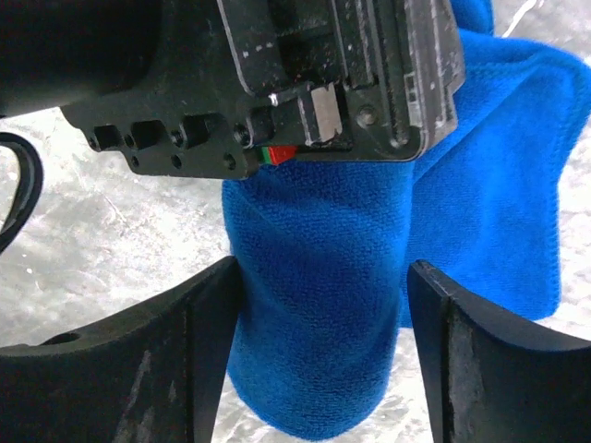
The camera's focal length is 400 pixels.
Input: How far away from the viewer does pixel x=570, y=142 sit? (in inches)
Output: 6.8
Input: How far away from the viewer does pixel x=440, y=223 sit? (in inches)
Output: 7.0
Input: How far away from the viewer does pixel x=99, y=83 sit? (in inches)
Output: 2.9
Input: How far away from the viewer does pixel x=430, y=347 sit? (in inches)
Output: 4.3
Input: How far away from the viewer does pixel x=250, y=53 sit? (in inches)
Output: 2.6
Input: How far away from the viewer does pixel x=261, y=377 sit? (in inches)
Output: 5.4
